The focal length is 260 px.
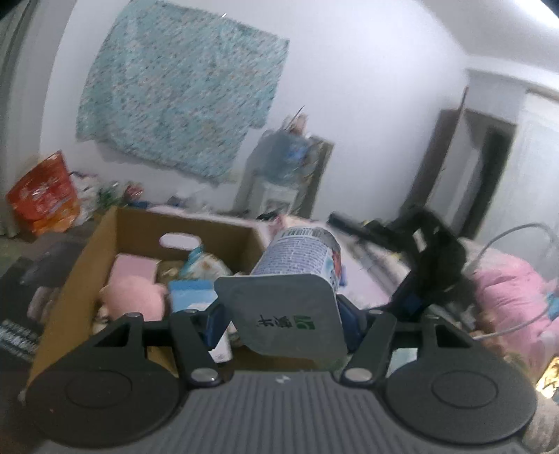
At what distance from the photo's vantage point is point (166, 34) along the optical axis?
4.256ft

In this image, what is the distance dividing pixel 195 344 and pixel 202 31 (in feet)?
6.885

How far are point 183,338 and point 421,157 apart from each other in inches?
127.06

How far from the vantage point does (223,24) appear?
55.77 inches

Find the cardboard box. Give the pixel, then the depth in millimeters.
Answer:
[105, 244], 362 millimeters

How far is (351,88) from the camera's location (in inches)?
78.84

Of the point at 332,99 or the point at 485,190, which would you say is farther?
the point at 485,190

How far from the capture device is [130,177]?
1.694m

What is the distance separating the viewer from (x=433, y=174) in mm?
2829

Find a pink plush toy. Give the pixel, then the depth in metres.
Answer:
(135, 297), 0.297 metres

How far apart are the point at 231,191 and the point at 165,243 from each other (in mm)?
1672

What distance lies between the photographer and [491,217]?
2.154 metres

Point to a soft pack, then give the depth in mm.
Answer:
(297, 276), 108 mm

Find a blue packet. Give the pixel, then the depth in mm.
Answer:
[190,295], 346 mm

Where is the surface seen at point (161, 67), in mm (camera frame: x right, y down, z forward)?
(-847, -1202, 1403)

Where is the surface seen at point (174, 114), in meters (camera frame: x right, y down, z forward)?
(-0.768, -0.890, 1.600)

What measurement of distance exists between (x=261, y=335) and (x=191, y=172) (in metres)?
1.936

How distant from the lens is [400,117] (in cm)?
231.3

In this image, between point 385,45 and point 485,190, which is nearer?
point 385,45

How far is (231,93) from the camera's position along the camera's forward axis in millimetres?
1695

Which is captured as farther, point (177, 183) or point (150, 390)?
point (177, 183)
